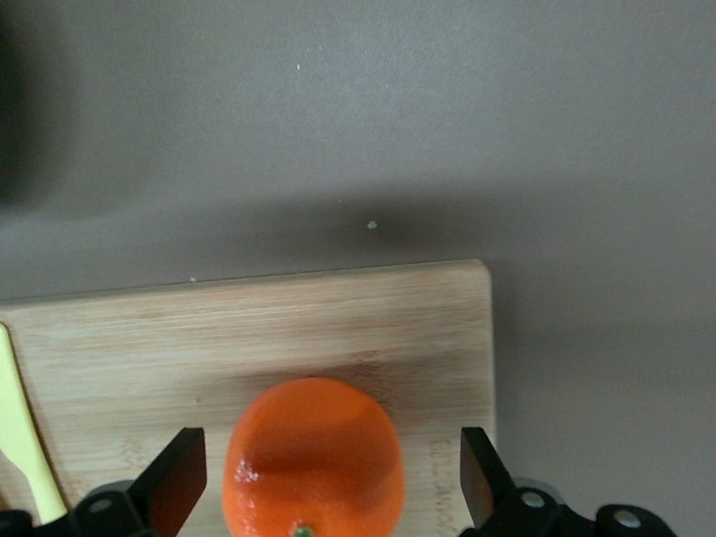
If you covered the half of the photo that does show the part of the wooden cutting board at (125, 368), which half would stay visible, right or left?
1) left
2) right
2
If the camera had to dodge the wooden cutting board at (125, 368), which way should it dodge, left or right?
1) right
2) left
1
